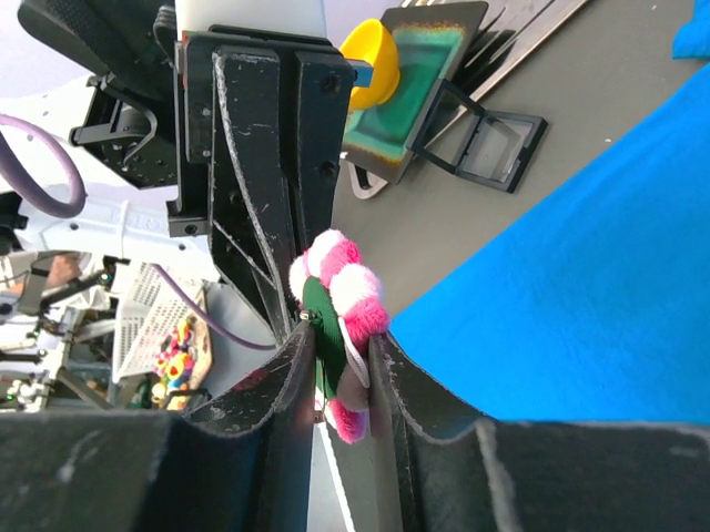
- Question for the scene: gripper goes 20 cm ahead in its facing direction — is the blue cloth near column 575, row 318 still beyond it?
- No
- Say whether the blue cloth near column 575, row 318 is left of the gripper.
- No
